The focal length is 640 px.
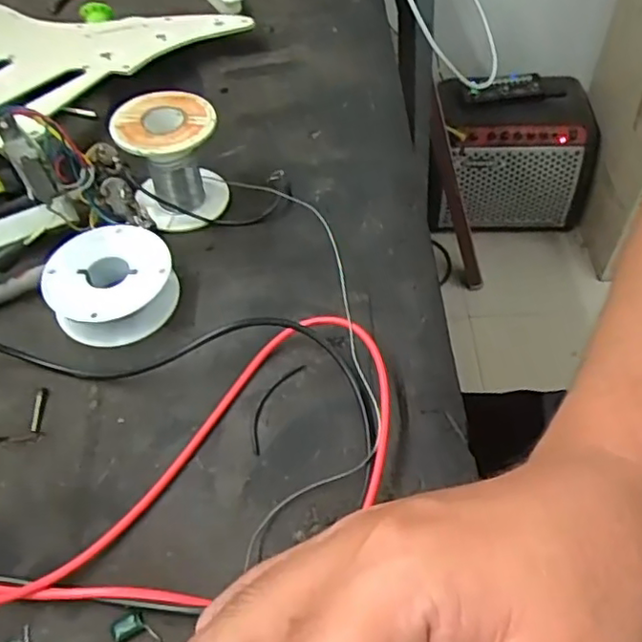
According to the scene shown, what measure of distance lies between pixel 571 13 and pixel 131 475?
1.428 meters

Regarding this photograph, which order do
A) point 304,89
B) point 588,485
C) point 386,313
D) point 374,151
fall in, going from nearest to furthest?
point 588,485 → point 386,313 → point 374,151 → point 304,89

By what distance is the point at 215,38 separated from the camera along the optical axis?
458 mm

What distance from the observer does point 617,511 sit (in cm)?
18.8

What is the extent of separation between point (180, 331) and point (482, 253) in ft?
3.771

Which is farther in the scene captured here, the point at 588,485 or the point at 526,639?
the point at 588,485

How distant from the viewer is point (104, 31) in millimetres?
463

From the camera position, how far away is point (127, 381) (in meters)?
0.298

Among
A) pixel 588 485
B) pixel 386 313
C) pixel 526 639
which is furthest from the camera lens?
pixel 386 313

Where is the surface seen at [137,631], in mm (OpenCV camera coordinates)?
(-66, 112, 233)

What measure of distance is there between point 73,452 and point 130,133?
16.0cm

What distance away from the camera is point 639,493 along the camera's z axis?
0.646 feet

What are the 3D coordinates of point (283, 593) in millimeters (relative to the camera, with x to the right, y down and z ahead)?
(-10, 76, 179)

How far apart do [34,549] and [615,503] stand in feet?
0.696

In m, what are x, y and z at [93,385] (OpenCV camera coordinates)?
(-0.106, 0.030, 0.299)

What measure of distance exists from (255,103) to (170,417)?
23.9 cm

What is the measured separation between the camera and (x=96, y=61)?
430 millimetres

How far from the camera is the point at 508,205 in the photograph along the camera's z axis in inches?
53.77

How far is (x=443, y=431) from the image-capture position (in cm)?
28.5

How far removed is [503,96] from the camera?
1.272 m

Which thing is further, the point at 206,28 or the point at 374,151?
the point at 206,28

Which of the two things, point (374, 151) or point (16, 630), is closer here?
point (16, 630)

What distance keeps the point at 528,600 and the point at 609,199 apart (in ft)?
4.471
